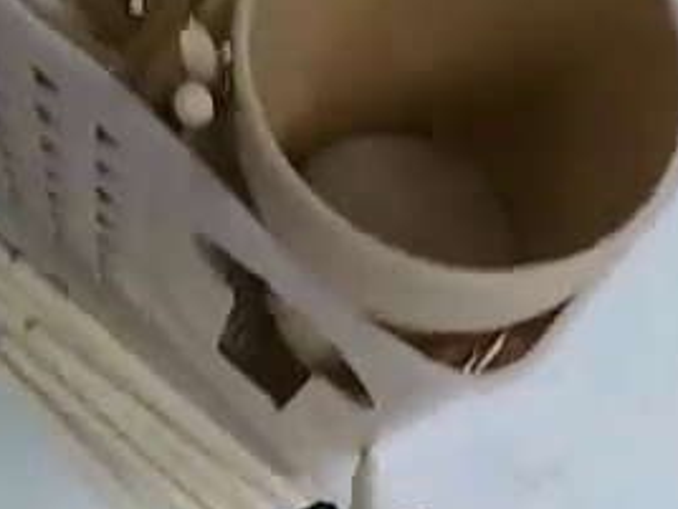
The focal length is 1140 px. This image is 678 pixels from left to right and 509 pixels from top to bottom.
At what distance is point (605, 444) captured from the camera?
355mm

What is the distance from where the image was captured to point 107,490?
0.324 meters

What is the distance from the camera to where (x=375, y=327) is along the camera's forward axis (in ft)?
0.731

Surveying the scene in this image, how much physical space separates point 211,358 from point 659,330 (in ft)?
0.515

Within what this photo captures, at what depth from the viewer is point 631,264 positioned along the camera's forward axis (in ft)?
1.230

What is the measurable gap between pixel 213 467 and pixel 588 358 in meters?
0.124

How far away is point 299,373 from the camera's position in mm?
283

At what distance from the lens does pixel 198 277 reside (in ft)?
0.839

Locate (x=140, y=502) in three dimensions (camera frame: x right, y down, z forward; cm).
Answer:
(-5.6, 7.1, 32.4)

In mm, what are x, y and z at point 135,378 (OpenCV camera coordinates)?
(-59, 36, 334)

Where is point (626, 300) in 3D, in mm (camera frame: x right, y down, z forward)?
(95, 15, 370)

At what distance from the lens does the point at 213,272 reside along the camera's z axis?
249mm

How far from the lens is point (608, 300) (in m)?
0.369

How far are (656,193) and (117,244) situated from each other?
12.7 centimetres

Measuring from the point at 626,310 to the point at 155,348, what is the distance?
15.3 cm

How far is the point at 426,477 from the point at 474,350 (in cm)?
11.8

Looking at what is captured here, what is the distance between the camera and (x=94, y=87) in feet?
0.690

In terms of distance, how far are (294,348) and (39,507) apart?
0.099m
